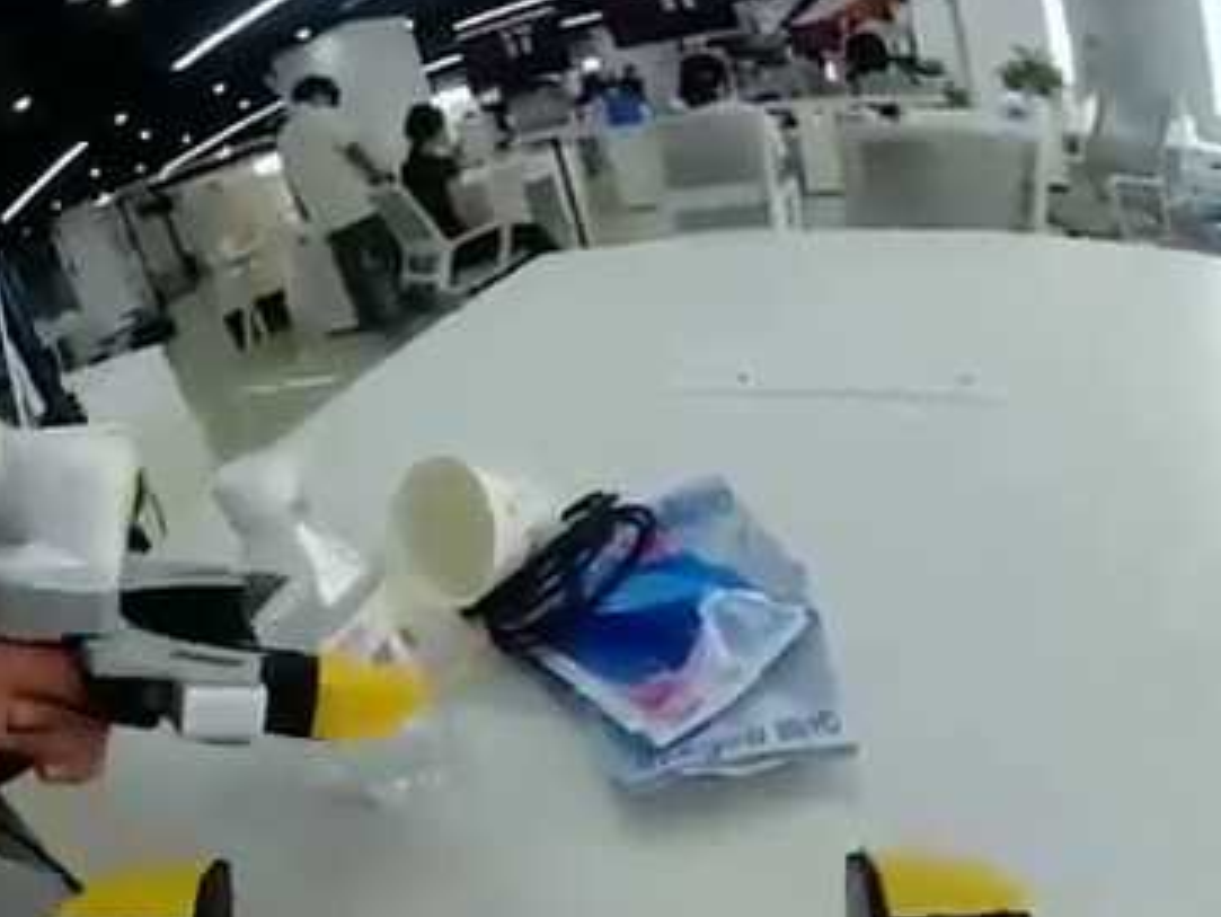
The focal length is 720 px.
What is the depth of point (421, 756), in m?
0.324
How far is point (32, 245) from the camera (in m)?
4.478
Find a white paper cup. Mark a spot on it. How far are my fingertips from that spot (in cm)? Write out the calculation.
Where the fingertips would meet: at (594, 851), depth: about 12.8 cm
White paper cup: at (471, 522), depth: about 35.1 cm
Ahead = object depth - fingertip depth = 35.1 - 12.8 = 22.3 cm
Right of the fingertips: about -4.2 cm
Down from the fingertips: about -7.4 cm
Total distance = sqrt(ahead^2 + right^2 + down^2) = sqrt(22.3^2 + (-4.2)^2 + (-7.4)^2) = 23.9 cm
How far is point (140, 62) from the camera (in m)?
3.852
